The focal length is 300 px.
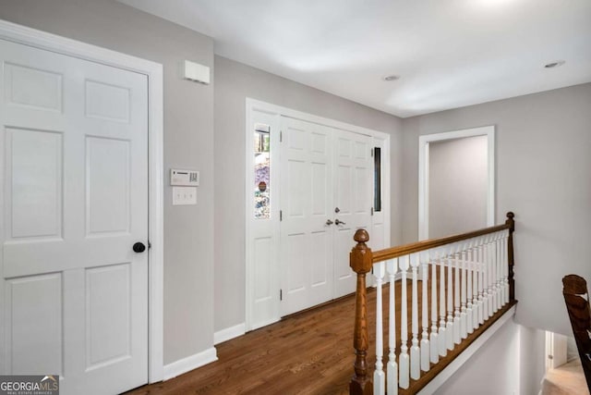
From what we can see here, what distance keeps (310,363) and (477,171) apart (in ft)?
14.7

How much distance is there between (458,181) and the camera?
5336mm

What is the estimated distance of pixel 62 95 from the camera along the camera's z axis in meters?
1.68

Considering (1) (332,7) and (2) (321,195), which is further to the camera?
(2) (321,195)

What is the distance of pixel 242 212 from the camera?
272 centimetres

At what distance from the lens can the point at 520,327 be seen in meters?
3.73

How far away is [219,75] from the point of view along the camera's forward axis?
255cm

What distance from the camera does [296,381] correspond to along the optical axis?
6.66 feet

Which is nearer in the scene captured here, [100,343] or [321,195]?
[100,343]

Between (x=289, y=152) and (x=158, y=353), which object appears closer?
(x=158, y=353)

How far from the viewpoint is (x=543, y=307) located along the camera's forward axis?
3396mm

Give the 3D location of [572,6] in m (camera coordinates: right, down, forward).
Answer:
(1.71, -1.18, 1.85)

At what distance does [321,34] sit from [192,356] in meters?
2.54

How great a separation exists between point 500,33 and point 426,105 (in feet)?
5.93

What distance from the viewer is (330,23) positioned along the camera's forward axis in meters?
2.07

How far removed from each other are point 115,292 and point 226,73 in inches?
74.9

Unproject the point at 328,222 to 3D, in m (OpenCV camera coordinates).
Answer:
(0.38, 0.29, 3.47)

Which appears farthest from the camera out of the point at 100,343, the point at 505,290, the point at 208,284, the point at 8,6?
the point at 505,290

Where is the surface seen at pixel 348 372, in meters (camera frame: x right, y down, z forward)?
(0.38, 1.25, 2.14)

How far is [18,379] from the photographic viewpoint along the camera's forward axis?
5.18ft

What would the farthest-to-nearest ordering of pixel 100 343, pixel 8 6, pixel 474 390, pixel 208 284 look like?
pixel 474 390 > pixel 208 284 > pixel 100 343 > pixel 8 6

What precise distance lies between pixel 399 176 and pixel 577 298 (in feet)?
12.1

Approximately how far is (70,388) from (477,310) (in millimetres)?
3161
